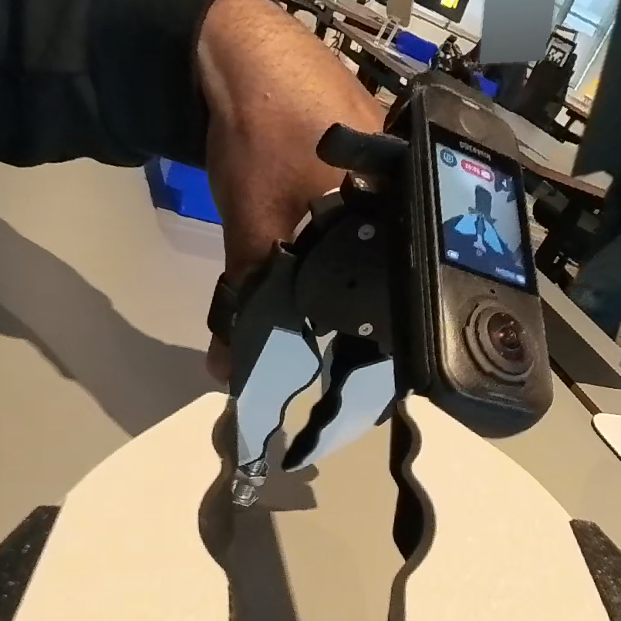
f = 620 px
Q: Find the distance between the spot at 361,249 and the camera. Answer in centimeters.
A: 23.1 cm
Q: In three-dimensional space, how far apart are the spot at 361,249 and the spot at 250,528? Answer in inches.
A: 6.3 in
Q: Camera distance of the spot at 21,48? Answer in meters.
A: 0.303 m
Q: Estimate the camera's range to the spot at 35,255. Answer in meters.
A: 0.461 m
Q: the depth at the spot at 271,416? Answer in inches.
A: 10.8 in
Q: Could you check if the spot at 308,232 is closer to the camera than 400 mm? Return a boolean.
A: true
